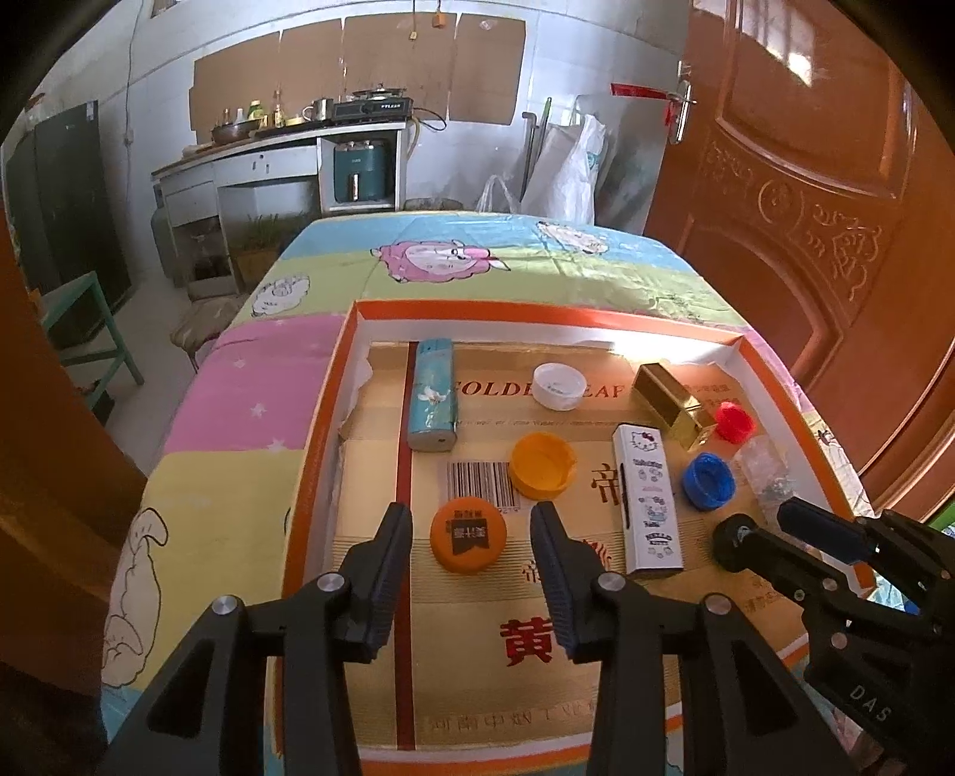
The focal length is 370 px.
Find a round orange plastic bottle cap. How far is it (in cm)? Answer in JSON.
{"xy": [542, 464], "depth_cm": 16.0}
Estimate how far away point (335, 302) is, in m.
0.268
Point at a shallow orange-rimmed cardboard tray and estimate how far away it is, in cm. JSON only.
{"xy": [422, 712], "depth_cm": 9.9}
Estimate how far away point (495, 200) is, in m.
1.051
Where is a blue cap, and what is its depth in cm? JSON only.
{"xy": [708, 480], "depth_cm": 16.5}
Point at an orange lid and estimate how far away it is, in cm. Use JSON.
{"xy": [469, 532], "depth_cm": 13.4}
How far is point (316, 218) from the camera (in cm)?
144.8
